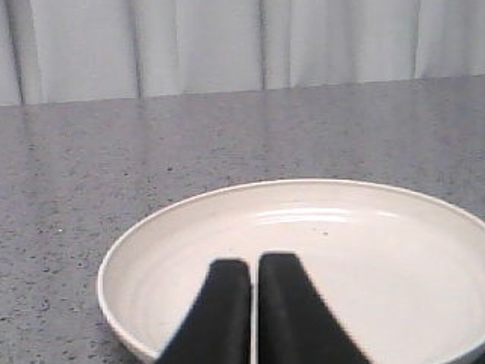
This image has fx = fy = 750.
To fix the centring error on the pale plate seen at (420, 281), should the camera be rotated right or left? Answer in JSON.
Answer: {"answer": "right"}
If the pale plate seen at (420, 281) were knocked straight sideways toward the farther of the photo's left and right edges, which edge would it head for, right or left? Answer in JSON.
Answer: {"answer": "left"}
